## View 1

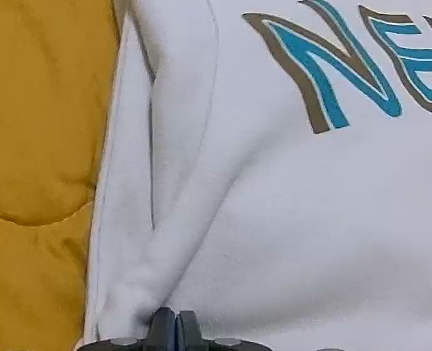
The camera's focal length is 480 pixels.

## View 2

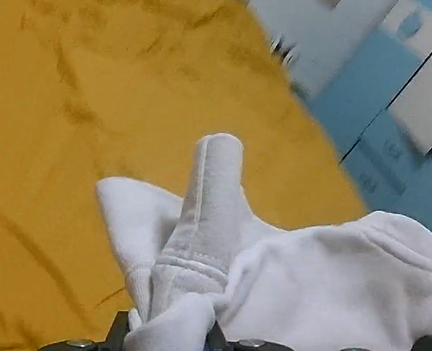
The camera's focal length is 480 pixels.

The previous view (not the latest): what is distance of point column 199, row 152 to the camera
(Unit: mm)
About 159 millimeters.
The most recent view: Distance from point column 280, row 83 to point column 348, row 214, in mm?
About 618 millimeters.
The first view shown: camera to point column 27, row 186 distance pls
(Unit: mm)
About 150 millimeters.
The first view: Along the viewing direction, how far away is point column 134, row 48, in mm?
About 192 millimeters.
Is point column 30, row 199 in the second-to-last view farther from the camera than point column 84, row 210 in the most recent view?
No.
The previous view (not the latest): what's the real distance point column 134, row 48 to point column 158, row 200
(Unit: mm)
About 77 millimeters.
